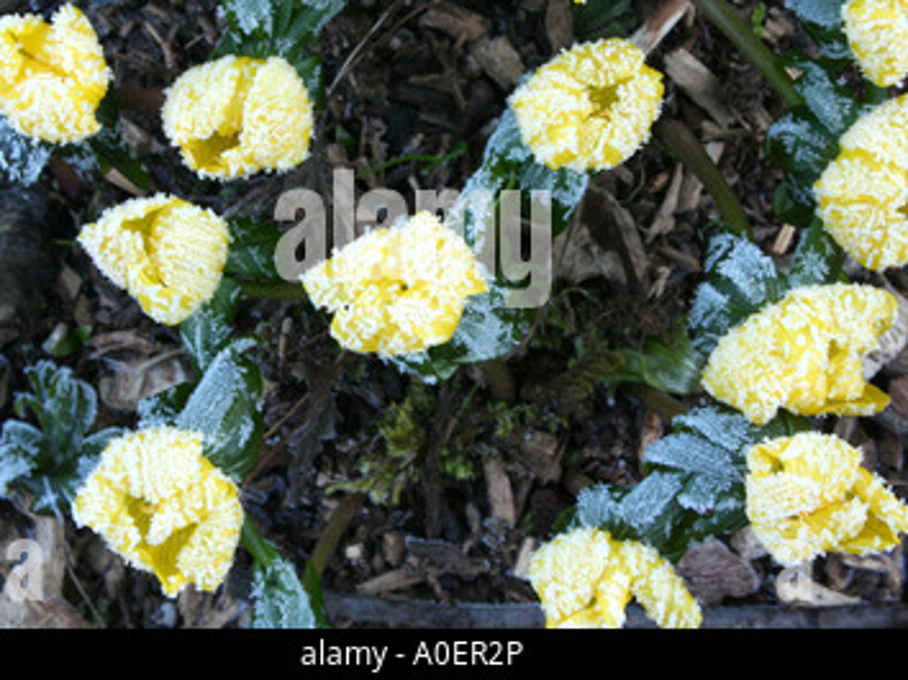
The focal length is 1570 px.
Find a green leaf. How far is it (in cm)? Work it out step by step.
Position in the image: (50, 440)
Endpoints: (34, 509), (67, 370)
Span in the image = √((67 − 34)² + (509 − 370)²) = 143 px
Physical span ≈ 2.3 cm
Distance = focal length × physical span ÷ span in the image = 1570 × 2.3 ÷ 143 = 25.3 cm
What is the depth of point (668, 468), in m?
0.215
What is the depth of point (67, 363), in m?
0.263
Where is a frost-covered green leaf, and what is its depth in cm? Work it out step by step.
Position in the image: (681, 483)
Endpoints: (573, 524), (783, 422)
Span in the image = √((783 − 573)² + (524 − 422)²) = 233 px
Physical span ≈ 3.2 cm
Distance = focal length × physical span ÷ span in the image = 1570 × 3.2 ÷ 233 = 21.6 cm
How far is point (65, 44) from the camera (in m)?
0.212
